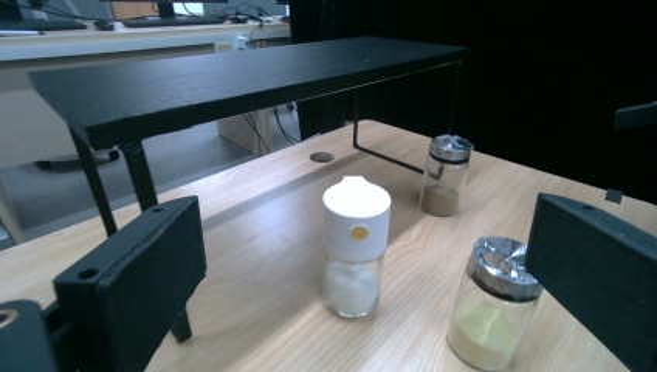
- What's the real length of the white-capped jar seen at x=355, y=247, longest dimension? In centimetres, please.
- 14.5 centimetres.
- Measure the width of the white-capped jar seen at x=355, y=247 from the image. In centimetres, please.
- 5.7 centimetres.
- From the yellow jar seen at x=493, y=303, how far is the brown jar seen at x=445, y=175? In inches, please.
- 9.8 inches.
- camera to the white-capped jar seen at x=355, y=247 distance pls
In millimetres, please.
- 296 millimetres.
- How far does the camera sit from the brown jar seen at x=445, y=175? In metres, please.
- 0.488 metres.
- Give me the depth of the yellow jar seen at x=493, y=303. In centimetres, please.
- 26.8 centimetres.
